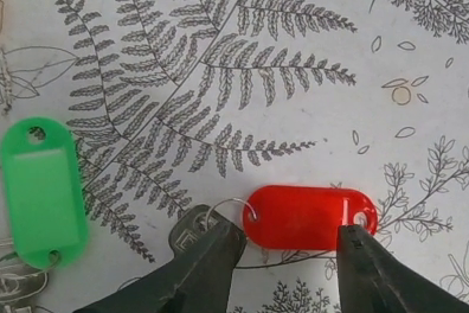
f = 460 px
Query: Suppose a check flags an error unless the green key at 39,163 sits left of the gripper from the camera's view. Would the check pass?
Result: yes
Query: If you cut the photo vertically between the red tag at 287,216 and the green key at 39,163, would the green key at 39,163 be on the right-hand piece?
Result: no
